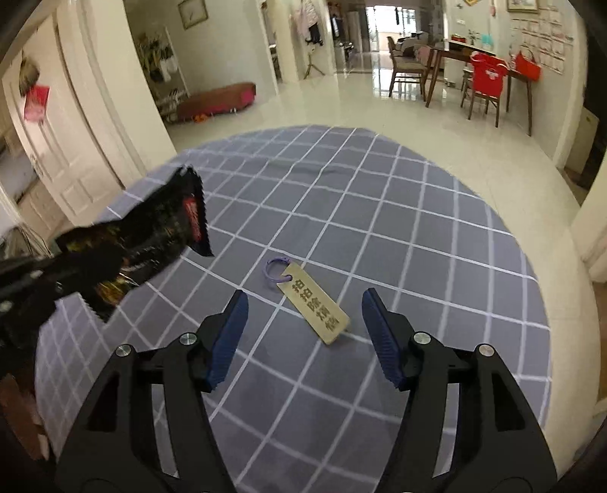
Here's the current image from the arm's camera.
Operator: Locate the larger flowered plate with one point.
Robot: Larger flowered plate not found.
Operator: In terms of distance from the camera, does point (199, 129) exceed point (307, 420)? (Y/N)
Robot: Y.
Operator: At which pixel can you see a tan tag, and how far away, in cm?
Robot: (315, 303), 13.5 centimetres
